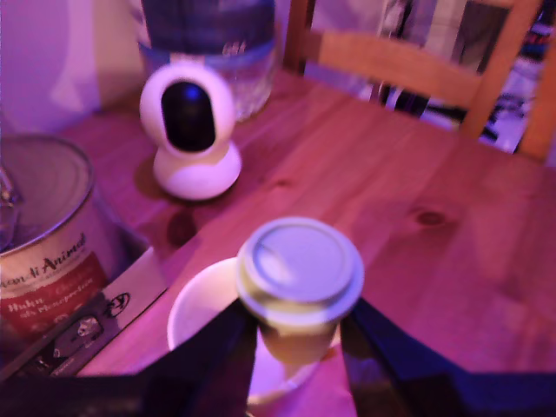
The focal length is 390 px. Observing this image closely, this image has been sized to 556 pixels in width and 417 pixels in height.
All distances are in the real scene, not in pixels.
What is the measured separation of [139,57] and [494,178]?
0.429 meters

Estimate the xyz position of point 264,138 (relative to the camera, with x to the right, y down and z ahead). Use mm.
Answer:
(-14, -79, 446)

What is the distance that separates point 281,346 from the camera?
0.376 feet

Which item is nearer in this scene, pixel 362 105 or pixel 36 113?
pixel 36 113

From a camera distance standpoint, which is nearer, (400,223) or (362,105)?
(400,223)

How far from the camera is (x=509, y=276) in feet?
1.066

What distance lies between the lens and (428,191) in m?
0.394

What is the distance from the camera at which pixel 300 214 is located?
1.205 feet

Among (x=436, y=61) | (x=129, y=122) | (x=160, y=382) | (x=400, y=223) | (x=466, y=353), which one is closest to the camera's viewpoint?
(x=160, y=382)

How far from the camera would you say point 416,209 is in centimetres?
37.5

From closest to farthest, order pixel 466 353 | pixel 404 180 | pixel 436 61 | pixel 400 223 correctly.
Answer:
pixel 466 353, pixel 400 223, pixel 404 180, pixel 436 61

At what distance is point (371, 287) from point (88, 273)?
204 mm

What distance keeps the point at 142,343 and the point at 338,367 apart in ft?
0.446

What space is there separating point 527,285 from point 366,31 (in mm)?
841

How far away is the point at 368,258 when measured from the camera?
1.095ft

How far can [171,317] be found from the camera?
206 mm

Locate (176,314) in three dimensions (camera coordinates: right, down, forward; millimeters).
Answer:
(-53, 56, 209)

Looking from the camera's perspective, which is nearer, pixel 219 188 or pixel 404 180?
pixel 219 188

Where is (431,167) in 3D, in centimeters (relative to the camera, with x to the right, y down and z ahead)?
(16.3, -4.4, 42.0)

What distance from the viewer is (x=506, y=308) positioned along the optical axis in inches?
11.96

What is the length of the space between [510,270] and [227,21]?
13.14 inches

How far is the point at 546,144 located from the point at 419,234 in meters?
0.201

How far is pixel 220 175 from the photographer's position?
0.359 m
